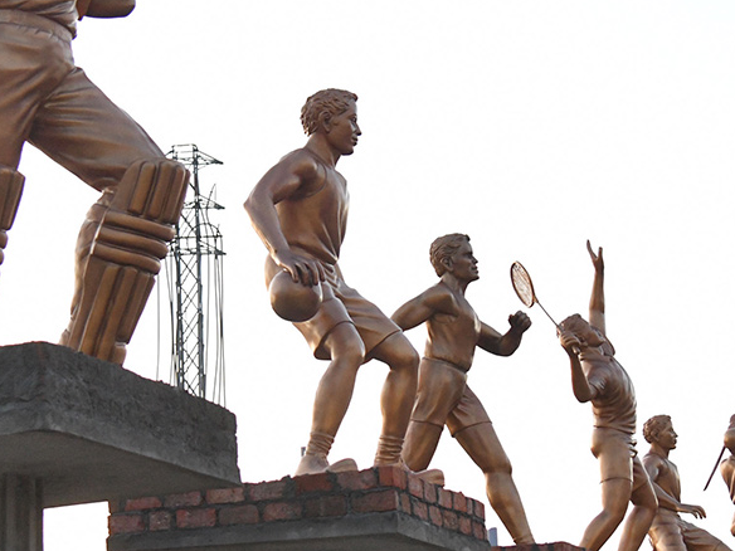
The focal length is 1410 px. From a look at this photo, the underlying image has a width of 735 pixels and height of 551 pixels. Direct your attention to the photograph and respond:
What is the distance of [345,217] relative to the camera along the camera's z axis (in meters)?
7.36

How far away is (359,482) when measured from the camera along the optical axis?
635 cm

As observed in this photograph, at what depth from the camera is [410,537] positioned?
6.39 m

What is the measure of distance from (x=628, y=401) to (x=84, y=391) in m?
7.30

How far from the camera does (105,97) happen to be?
5228 mm

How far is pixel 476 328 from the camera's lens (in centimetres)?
873

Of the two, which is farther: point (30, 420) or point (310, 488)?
point (310, 488)

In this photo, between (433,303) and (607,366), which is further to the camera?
(607,366)

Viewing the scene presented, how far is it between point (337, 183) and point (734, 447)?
32.2 feet

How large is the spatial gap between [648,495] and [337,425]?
5414 millimetres

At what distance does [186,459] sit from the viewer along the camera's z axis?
4.78 m

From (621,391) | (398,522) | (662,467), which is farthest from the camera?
(662,467)

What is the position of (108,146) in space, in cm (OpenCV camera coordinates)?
(-94, -47, 512)

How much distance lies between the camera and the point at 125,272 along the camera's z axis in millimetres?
4929

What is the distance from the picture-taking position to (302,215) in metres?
7.17

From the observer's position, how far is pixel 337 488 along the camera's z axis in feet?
20.8

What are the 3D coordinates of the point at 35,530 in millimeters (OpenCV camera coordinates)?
(-1136, 873, 4892)

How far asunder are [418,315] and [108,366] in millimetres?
4152

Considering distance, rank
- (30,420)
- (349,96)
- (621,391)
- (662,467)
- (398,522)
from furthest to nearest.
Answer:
1. (662,467)
2. (621,391)
3. (349,96)
4. (398,522)
5. (30,420)

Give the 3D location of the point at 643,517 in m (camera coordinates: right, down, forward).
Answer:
(2.28, 2.00, 11.63)

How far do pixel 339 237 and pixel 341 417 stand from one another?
1.02m

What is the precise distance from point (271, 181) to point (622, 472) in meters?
4.99
